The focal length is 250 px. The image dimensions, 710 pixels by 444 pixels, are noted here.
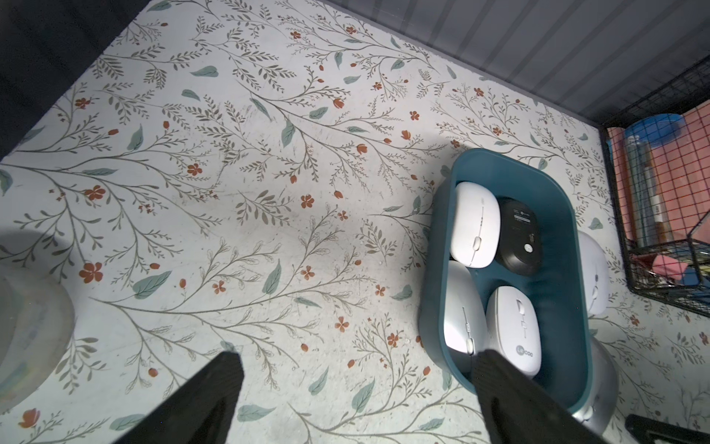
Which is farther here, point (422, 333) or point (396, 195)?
point (396, 195)

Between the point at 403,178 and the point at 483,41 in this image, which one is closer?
the point at 403,178

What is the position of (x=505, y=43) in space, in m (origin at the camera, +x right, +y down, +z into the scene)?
(0.262, -0.289, 0.433)

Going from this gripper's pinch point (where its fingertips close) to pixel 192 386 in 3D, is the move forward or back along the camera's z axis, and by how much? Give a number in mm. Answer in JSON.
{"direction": "back", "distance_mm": 21}

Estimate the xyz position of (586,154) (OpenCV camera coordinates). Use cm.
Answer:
(41.1, -11.1, 44.0)

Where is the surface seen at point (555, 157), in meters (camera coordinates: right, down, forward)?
(0.338, -0.101, 0.419)

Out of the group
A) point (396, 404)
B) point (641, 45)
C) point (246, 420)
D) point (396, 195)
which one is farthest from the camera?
point (641, 45)

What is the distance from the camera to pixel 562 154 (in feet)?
1.393

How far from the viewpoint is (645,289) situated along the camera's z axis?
0.359 metres

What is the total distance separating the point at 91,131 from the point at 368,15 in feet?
1.444

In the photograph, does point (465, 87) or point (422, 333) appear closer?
point (422, 333)

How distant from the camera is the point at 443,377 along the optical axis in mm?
268

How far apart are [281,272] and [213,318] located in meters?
0.073

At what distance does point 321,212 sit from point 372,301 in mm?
111

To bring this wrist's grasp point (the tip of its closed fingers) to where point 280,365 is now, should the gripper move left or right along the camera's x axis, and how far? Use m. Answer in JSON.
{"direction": "left", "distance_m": 0.071}

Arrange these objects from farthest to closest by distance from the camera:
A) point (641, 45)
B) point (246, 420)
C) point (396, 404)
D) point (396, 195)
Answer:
point (641, 45), point (396, 195), point (396, 404), point (246, 420)

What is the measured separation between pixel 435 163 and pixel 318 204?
178mm

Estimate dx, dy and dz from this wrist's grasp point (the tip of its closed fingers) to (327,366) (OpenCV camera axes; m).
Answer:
(-0.027, 0.083, 0.151)

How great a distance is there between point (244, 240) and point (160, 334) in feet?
0.343

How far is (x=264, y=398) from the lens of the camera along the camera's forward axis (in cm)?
22.7

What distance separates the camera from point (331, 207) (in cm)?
30.0

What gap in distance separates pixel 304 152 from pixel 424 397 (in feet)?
0.955

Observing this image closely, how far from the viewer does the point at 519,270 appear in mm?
298

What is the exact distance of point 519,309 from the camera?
28.3cm

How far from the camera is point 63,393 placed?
19.8cm

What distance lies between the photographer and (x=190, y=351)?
22.6 centimetres

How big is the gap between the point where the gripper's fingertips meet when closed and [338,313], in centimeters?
17.4
